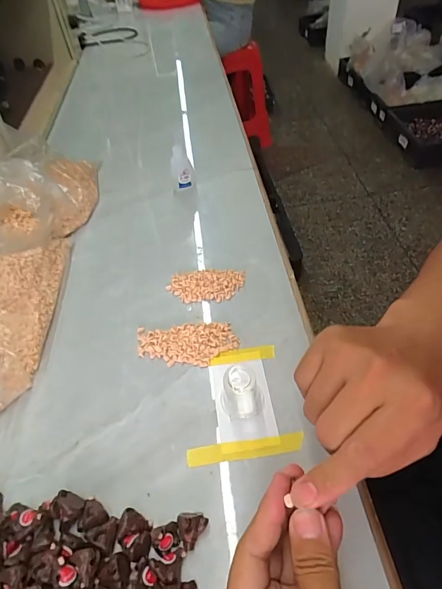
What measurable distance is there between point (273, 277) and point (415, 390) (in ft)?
0.825

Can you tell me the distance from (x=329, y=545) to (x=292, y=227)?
1.416m

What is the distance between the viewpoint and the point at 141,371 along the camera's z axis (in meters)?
0.382

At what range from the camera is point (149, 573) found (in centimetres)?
26.0

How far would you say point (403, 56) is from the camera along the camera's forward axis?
195.8cm

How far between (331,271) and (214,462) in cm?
119.9

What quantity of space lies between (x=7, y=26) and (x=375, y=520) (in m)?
1.196

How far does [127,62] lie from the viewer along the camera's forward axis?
1059mm

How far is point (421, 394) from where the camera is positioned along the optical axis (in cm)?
21.3

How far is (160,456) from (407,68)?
7.551 ft

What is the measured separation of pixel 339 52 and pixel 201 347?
2393mm

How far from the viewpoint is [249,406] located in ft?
1.120

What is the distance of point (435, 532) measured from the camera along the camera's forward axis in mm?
345

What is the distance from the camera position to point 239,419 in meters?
0.337

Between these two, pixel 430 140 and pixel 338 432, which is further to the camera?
pixel 430 140

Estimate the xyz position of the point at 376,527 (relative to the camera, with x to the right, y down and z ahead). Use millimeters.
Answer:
(115, 172, 283)

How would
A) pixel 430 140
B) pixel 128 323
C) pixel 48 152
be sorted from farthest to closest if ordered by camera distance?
pixel 430 140, pixel 48 152, pixel 128 323

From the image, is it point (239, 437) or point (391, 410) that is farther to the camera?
point (239, 437)

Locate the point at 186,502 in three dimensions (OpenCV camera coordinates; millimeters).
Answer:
(-27, 161, 298)

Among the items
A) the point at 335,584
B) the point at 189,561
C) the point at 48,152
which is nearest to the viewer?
the point at 335,584

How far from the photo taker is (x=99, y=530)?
0.918 feet

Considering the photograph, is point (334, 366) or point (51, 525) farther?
point (51, 525)

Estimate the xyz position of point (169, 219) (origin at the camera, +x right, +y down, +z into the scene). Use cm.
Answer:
(-7.2, -10.4, 53.9)
